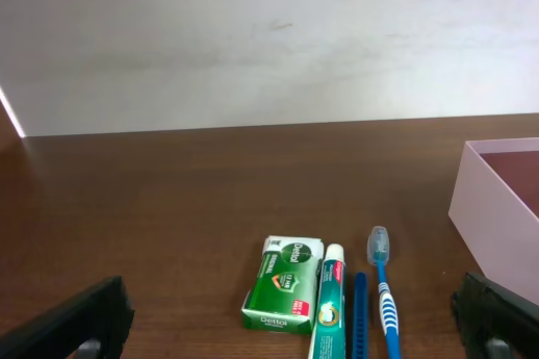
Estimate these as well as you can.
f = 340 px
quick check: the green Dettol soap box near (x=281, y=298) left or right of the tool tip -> Confirmed: left.
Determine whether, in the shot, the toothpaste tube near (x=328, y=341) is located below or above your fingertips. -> In the shot, the toothpaste tube near (x=328, y=341) is below the fingertips.
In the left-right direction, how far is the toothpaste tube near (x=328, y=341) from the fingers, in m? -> 0.025 meters to the right, roughly.
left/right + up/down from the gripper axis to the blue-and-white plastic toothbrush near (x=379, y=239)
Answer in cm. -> The sideways and vertical offset from the gripper's axis to the blue-and-white plastic toothbrush near (x=379, y=239) is 8.1 centimeters to the right and 12.9 centimeters down.
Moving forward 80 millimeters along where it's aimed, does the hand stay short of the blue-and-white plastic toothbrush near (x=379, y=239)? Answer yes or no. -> yes
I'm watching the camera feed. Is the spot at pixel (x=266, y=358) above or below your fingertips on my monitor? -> In the picture, the spot at pixel (x=266, y=358) is below the fingertips.
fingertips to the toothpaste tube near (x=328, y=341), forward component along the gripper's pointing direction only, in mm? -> 97 millimeters forward.
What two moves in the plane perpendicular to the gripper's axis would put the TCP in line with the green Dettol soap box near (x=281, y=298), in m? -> Aligning the claw with the green Dettol soap box near (x=281, y=298) in the gripper's own frame takes 0.010 meters to the left and 0.134 meters down.
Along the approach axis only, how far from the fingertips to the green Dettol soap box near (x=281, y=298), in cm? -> It's 12.5 centimeters.
